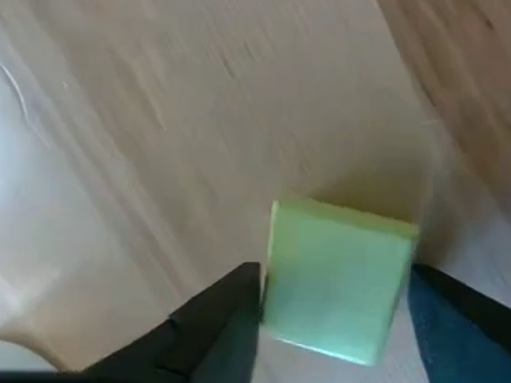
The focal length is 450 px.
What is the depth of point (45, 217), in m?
0.13
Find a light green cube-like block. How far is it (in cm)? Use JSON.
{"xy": [341, 249], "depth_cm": 9.1}
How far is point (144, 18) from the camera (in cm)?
10.2
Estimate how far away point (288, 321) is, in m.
0.10
